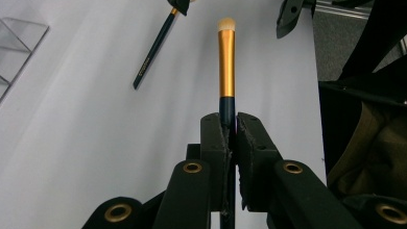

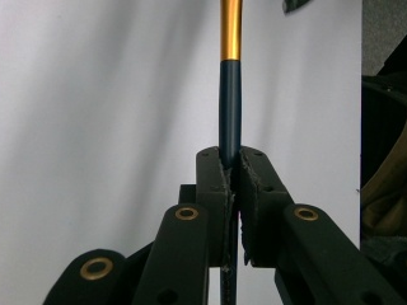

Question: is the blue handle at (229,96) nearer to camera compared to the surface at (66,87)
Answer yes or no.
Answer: yes

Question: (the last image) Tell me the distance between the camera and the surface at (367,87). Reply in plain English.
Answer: The z-distance from the camera to the surface at (367,87) is 36.5 centimeters.

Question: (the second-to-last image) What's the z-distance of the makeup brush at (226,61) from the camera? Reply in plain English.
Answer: The picture puts the makeup brush at (226,61) at a depth of 9.3 centimeters.

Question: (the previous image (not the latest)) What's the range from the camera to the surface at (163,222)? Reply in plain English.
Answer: The distance between the lens and the surface at (163,222) is 5.1 centimeters.

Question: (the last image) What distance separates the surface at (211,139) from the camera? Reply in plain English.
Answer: The distance between the lens and the surface at (211,139) is 18.6 centimeters.

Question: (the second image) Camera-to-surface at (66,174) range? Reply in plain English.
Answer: The picture puts the surface at (66,174) at a depth of 17.0 centimeters.

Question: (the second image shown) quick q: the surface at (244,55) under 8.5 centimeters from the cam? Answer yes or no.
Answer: no

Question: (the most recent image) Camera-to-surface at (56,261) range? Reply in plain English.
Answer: From the lens, the surface at (56,261) is about 15.6 centimeters away.

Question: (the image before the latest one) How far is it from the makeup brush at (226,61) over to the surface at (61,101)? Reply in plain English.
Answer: The segment joining the makeup brush at (226,61) and the surface at (61,101) has a length of 20.0 centimeters.

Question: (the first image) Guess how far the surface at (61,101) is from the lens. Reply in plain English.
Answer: The camera's distance to the surface at (61,101) comes out to 22.5 centimeters.

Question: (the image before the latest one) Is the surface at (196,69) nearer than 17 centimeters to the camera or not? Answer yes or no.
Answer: no

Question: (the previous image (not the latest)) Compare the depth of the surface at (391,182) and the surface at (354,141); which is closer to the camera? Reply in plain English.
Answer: Between the surface at (391,182) and the surface at (354,141), the one more in the foreground is the surface at (391,182).

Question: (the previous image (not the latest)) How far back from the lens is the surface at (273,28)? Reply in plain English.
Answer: The picture puts the surface at (273,28) at a depth of 28.1 centimeters.

